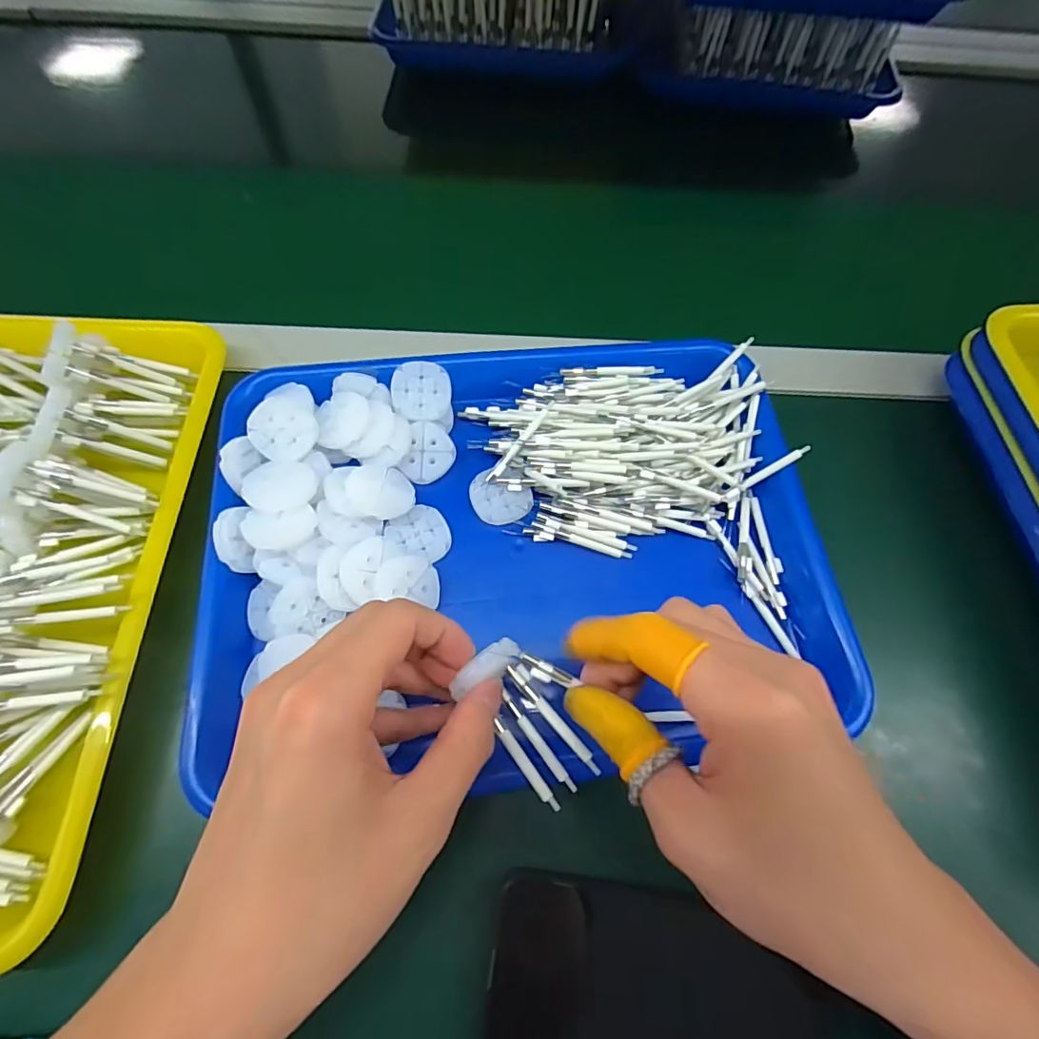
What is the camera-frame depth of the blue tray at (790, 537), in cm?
29.8
